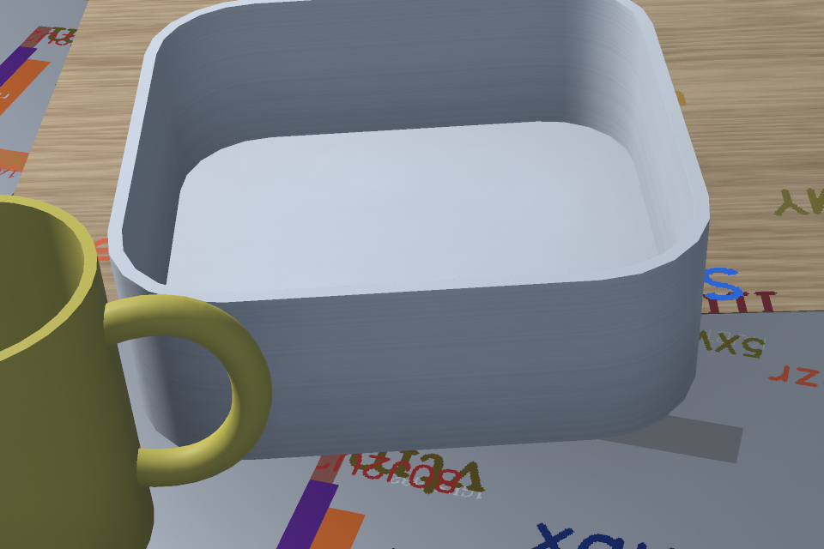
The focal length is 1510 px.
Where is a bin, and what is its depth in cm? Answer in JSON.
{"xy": [412, 194], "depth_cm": 51.4}
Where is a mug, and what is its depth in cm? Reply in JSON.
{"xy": [82, 395], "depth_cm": 35.2}
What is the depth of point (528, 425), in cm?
41.8
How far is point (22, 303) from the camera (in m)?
0.40
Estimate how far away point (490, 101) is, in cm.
54.0
